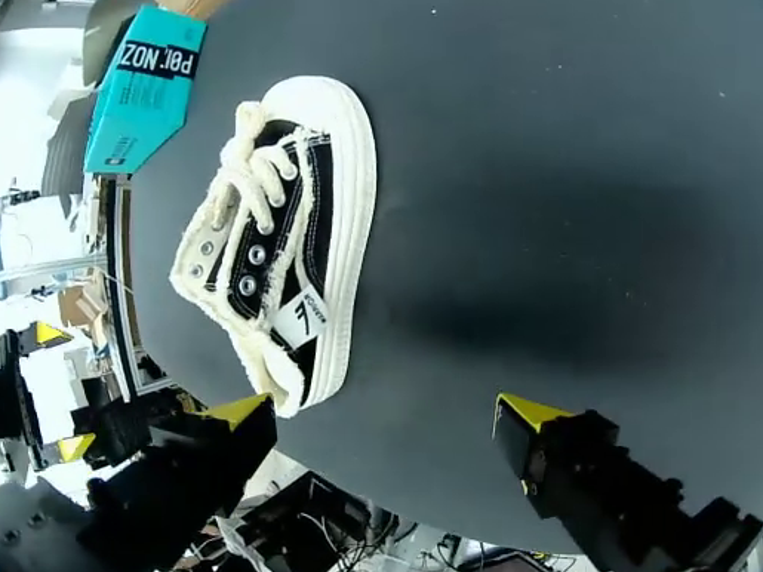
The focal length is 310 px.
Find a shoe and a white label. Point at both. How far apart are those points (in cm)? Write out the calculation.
Shoe: at (268, 257), depth ≈ 17.5 cm
White label: at (298, 320), depth ≈ 19.3 cm
Offset in the image plane ≈ 4.2 cm
Depth offset = 19.3 - 17.5 = 1.8 cm
Total distance = sqrt(offset in the image plane^2 + depth offset^2) = sqrt(4.2^2 + 1.8^2) = 4.6 cm
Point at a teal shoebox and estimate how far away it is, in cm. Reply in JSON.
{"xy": [141, 108], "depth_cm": 30.5}
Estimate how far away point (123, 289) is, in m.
1.020
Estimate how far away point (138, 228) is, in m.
0.534
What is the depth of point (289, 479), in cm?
170.7
